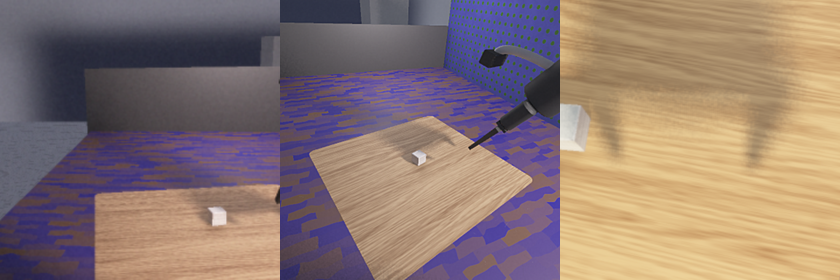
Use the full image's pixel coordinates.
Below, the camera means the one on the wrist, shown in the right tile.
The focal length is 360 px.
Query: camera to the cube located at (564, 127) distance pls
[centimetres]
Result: ~21.2 cm
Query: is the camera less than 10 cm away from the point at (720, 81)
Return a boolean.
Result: False
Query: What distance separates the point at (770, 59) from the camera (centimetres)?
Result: ~25.4 cm
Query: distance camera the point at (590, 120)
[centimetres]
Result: ~23.8 cm
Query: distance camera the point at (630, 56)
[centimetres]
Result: ~25.4 cm
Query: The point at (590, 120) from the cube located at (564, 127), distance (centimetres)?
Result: ~2.8 cm
